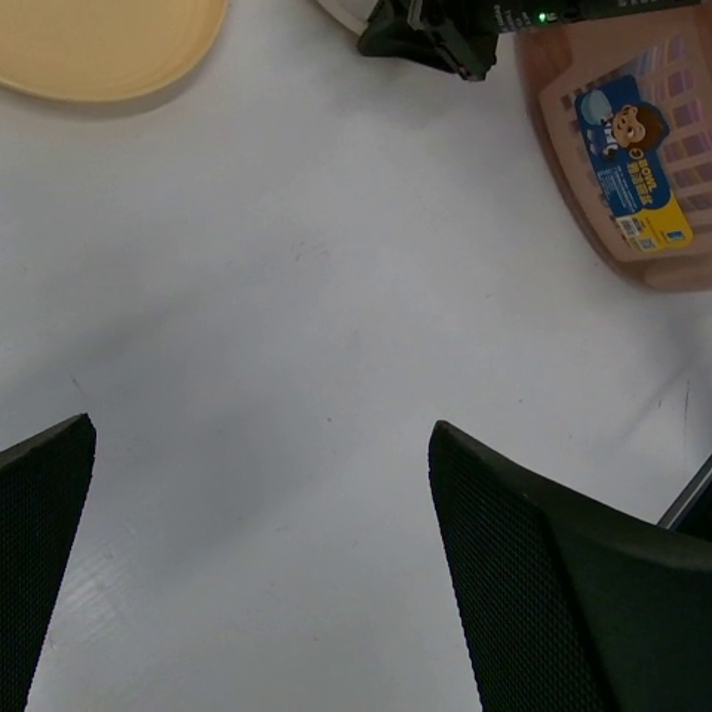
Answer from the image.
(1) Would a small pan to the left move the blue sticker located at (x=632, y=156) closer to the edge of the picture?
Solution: yes
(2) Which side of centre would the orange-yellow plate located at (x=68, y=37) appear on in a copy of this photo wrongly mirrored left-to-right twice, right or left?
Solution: left
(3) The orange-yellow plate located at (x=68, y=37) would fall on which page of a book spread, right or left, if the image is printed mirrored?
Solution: right
